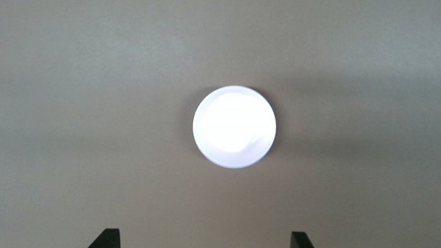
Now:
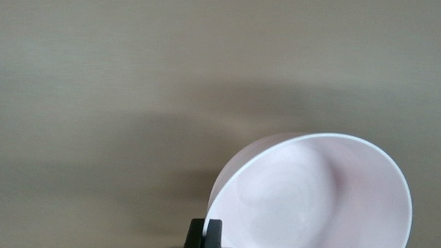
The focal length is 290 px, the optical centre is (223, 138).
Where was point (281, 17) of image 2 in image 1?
[318, 10]
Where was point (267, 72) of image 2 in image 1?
[309, 45]
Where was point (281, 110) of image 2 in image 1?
[319, 69]
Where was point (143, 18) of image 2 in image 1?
[234, 18]
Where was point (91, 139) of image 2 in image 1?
[205, 91]
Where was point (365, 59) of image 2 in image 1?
[376, 32]
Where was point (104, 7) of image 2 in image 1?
[212, 14]
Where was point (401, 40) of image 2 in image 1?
[403, 17]
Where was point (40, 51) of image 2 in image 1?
[178, 42]
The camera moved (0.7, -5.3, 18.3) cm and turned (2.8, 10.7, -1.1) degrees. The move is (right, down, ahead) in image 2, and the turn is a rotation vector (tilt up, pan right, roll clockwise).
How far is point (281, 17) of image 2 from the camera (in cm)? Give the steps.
Match in image 1: (318, 10)
Lens distortion: small
Corrected for the turn = (318, 10) rotated by (-2.8, -10.7, 1.1) degrees = (262, 33)
Disparity in x = 262 - 281 = -19 px
Pixels from centre = 262 - 223 = 39 px
Depth = (focal length * move right - pixels from centre * move ahead) / disparity = (290 * 0.7 - 39 * 18.3) / (-19) = (203 - 713.7) / (-19) = -510.7 / (-19) = 26.9 cm
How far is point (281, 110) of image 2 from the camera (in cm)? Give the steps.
Match in image 1: (319, 69)
Lens distortion: small
Corrected for the turn = (319, 69) rotated by (-2.8, -10.7, 1.1) degrees = (262, 88)
Disparity in y = 88 - 110 = -22 px
Pixels from centre = 88 - 138 = -50 px
Depth = (focal length * move down - pixels from centre * move ahead) / disparity = (290 * (-5.3) - (-50) * 18.3) / (-22) = (-1537 - (-915)) / (-22) = -622 / (-22) = 28.3 cm
